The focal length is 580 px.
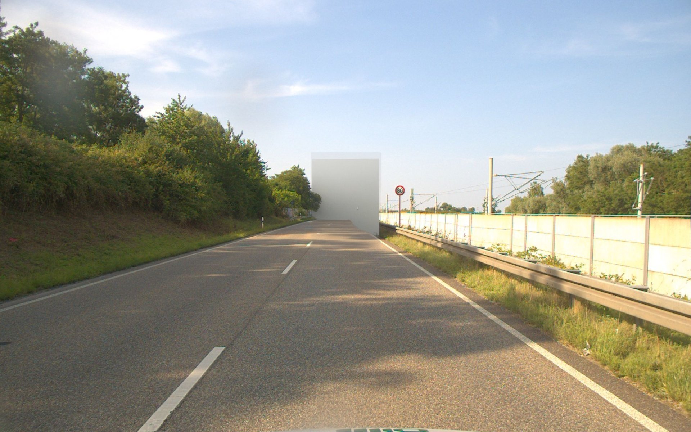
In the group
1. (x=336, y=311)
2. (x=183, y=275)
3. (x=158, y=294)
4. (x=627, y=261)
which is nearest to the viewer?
(x=336, y=311)

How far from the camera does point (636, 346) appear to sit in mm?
6775

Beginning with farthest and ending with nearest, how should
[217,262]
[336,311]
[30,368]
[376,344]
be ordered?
[217,262] → [336,311] → [376,344] → [30,368]

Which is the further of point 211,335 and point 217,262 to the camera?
point 217,262

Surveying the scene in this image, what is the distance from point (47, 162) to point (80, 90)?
27049 mm

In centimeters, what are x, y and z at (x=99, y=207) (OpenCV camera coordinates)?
(-1182, -21, 2734)

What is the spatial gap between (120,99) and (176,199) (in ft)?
74.7

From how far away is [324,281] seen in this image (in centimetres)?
1317

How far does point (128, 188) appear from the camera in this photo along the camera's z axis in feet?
101

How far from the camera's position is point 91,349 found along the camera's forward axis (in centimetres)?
641

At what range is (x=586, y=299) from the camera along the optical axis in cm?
803

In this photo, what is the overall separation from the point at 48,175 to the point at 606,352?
21.8m

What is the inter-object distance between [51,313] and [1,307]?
3.49 feet

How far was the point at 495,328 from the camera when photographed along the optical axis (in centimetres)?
804

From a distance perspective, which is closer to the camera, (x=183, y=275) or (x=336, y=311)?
(x=336, y=311)

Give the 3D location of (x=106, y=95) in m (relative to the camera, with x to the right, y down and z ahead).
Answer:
(-21.13, -9.62, 50.25)

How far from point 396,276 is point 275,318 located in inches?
256

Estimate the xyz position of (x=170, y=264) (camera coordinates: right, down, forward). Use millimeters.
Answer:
(-5218, 1435, 16764)

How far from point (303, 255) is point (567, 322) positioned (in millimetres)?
14342

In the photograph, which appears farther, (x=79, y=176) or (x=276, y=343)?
(x=79, y=176)

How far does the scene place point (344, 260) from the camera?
19009 millimetres

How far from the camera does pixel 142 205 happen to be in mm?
34893

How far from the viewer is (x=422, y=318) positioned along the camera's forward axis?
8.72m
